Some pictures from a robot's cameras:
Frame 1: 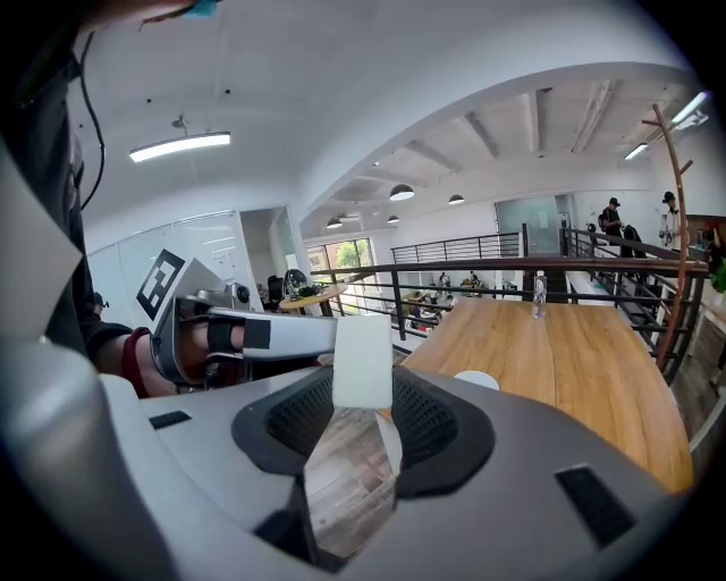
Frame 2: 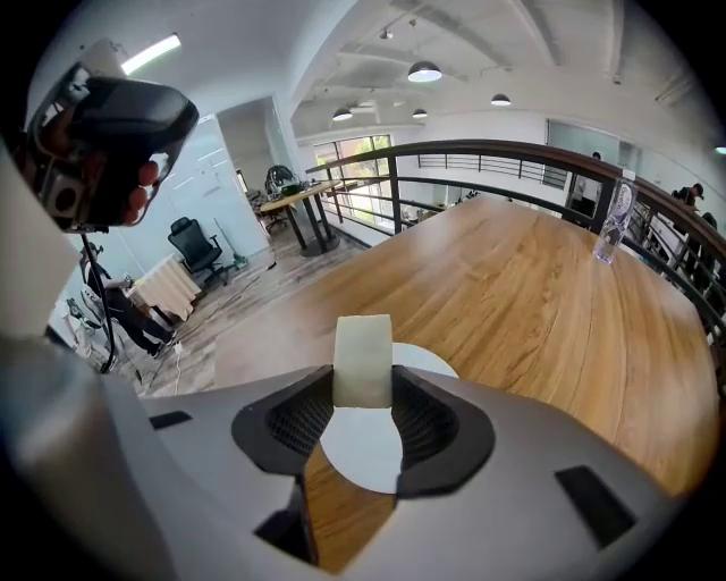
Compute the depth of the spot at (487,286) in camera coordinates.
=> approx. 0.8 ft
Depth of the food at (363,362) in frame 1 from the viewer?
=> approx. 0.3 ft
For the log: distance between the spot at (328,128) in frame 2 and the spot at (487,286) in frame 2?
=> approx. 19.6 ft
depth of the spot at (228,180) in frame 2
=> approx. 6.0 ft
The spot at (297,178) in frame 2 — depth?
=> approx. 5.9 ft
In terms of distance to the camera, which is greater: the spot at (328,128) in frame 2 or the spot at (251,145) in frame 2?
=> the spot at (328,128) in frame 2
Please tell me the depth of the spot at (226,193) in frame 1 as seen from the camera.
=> approx. 6.9 ft
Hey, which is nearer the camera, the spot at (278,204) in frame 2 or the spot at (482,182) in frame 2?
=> the spot at (278,204) in frame 2
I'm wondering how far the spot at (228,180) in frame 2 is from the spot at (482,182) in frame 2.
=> approx. 22.0 ft
